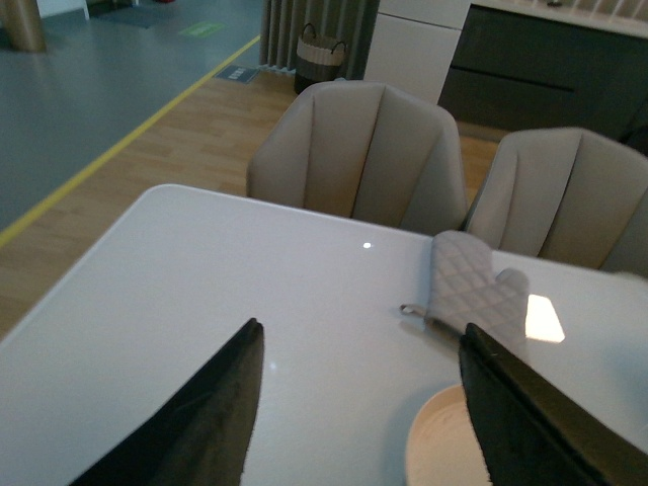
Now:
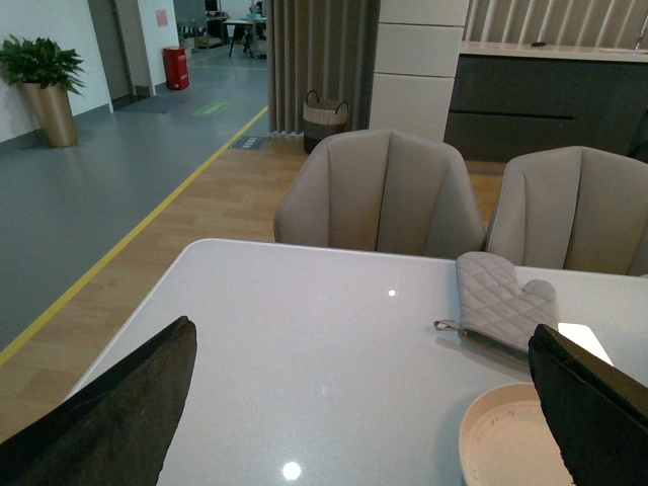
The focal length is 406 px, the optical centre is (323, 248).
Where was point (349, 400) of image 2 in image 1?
[301, 383]
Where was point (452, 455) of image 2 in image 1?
[398, 451]
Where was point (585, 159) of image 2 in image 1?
[583, 144]
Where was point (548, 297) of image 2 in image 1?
[520, 289]
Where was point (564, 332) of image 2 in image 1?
[531, 327]
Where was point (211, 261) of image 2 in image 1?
[172, 211]
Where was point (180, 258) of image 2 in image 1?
[139, 204]
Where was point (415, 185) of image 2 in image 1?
[402, 150]
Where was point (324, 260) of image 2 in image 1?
[295, 222]
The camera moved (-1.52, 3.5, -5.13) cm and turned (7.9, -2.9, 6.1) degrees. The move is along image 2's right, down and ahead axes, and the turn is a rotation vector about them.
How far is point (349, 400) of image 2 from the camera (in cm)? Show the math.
Same point in image 1: (301, 383)
Lens distortion: small
Without the rotation = (301, 383) rotated by (-7.9, 2.9, -6.1) degrees = (339, 449)
Disparity in y = 449 - 400 = 49 px
Pixels from centre = 449 - 248 = 201 px
Depth = (focal length * move down - pixels from centre * move ahead) / disparity = (406 * 3.5 - 201 * (-5.13)) / 49 = (1421 - (-1031.13)) / 49 = 2452.13 / 49 = 50.0 cm
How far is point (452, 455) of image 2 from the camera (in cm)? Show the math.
Same point in image 1: (398, 451)
Lens distortion: small
Without the rotation = (398, 451) rotated by (-7.9, 2.9, -6.1) degrees = (453, 518)
Disparity in y = 518 - 455 = 63 px
Pixels from centre = 518 - 248 = 270 px
Depth = (focal length * move down - pixels from centre * move ahead) / disparity = (406 * 3.5 - 270 * (-5.13)) / 63 = (1421 - (-1385.1)) / 63 = 2806.1 / 63 = 44.5 cm
